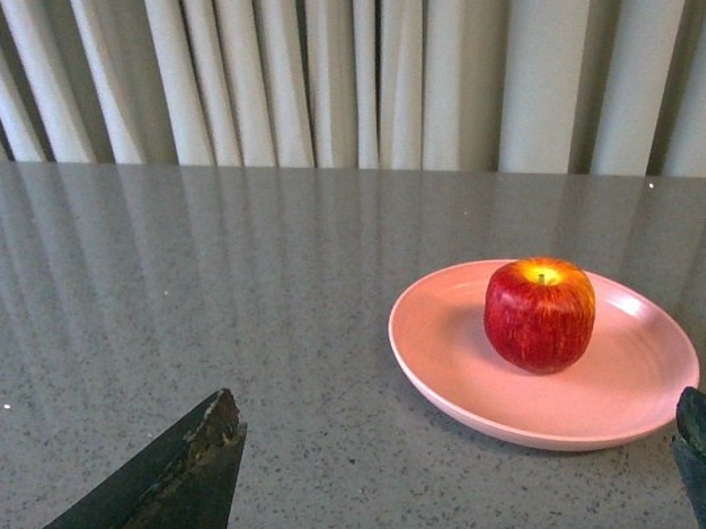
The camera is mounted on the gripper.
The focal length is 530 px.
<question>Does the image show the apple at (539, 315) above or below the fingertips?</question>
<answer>above</answer>
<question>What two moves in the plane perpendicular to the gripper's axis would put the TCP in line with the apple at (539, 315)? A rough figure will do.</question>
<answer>right: 7 cm, then down: 10 cm</answer>
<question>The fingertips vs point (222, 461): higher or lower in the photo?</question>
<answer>higher</answer>
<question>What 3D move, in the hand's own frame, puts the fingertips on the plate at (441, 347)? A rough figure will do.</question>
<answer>right: 2 cm, then down: 15 cm, then forward: 21 cm</answer>
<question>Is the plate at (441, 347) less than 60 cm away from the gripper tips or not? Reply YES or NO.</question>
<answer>YES</answer>
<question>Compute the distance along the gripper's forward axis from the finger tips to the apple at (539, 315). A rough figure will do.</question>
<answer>18 cm</answer>
